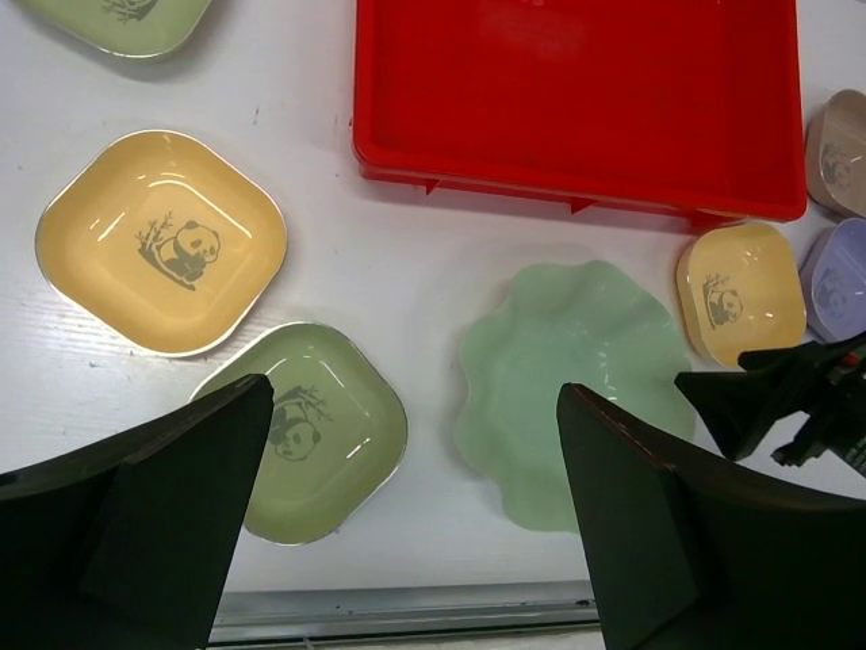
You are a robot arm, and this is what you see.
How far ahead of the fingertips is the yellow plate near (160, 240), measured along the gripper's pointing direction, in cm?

Along the gripper's pointing direction, the yellow plate near (160, 240) lies ahead of the fingertips by 22.2 centimetres.

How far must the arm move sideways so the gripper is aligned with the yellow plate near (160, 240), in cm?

The side offset from the fingertips to the yellow plate near (160, 240) works out to 20.2 centimetres to the left.

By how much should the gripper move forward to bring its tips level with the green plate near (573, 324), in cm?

The green plate near (573, 324) lies ahead of the gripper tips, along the gripper axis, by 24.1 centimetres.

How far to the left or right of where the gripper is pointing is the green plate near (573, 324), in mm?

Lining my fingers up with the green plate near (573, 324) takes a sideways move of 135 millimetres to the right.

